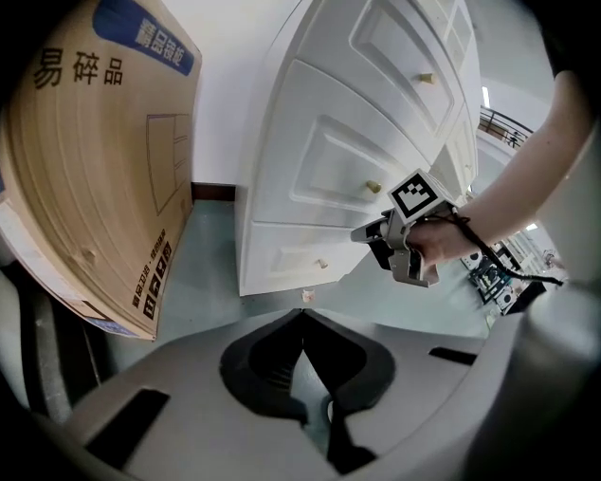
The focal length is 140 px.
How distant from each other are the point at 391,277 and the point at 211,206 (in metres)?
1.071

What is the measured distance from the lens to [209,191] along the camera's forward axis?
0.678 metres

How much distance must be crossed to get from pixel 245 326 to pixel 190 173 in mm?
744

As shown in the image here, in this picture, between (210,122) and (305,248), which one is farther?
(210,122)

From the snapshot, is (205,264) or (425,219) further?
(205,264)

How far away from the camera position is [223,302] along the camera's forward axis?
0.374m

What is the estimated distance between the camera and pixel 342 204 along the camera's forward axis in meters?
0.260

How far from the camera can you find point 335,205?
25.5cm

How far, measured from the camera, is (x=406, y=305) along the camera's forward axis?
1.972ft

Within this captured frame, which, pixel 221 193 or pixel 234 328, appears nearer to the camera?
pixel 234 328

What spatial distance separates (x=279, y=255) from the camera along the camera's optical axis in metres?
0.312

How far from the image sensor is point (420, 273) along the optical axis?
0.597ft

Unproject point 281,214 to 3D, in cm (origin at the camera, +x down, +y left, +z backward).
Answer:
(-4.2, 3.2, -22.9)

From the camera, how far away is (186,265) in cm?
40.6

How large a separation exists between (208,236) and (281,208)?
0.466m

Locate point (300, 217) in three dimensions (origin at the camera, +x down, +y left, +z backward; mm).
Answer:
(-40, -1, -248)

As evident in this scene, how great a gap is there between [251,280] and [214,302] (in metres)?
0.146

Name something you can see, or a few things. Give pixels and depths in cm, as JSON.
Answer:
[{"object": "small scrap", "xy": [307, 296], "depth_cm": 48.8}, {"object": "small knob", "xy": [323, 264], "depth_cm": 39.5}]
